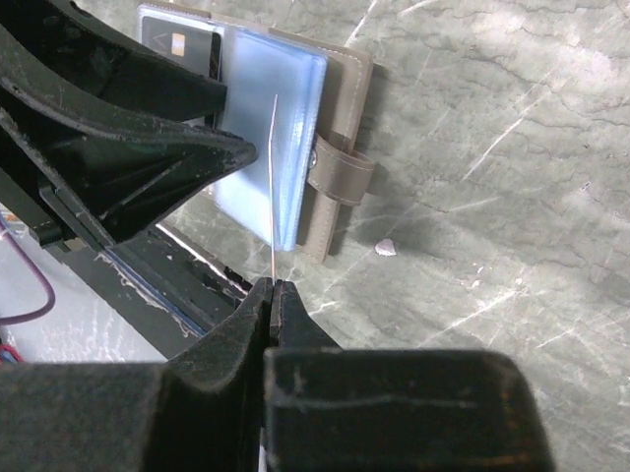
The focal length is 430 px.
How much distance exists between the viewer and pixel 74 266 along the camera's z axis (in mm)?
399

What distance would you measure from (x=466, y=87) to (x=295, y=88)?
0.228 ft

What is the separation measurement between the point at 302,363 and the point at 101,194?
6.23 inches

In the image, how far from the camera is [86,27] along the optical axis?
17.1 cm

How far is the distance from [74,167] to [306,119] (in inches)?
3.75

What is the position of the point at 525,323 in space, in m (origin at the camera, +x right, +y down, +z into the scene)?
(0.088, 0.037, 0.183)

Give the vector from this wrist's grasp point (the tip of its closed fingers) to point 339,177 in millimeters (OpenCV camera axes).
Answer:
(24, -44, 40)

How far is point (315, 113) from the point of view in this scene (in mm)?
186

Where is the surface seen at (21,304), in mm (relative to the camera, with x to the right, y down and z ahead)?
(-378, 88, 527)

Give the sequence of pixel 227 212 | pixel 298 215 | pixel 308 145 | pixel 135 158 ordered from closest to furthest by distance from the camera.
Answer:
pixel 135 158
pixel 308 145
pixel 298 215
pixel 227 212

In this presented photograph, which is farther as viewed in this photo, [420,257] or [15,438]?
[420,257]

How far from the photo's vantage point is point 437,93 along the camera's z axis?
0.570 feet

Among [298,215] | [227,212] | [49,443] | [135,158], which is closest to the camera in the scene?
[49,443]

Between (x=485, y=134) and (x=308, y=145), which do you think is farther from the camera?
(x=308, y=145)

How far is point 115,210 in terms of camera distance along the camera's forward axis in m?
0.174

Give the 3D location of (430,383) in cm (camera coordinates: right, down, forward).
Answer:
(0.9, 1.1, 3.3)

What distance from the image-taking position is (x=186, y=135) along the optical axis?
170mm

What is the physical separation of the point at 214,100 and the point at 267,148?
4.2cm

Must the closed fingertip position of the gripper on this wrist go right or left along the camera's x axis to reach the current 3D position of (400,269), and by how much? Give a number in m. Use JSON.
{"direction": "right", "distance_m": 0.054}

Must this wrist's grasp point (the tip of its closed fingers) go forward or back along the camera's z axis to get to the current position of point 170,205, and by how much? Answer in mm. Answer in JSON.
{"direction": "forward", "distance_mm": 45}

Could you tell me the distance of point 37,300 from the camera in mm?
487

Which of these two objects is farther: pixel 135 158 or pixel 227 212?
pixel 227 212

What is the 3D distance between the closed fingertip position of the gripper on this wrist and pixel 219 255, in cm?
14.1

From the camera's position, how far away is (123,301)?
0.362 m

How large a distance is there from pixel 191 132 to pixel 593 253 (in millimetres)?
161

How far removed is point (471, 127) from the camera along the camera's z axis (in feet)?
0.560

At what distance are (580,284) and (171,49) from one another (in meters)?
0.221
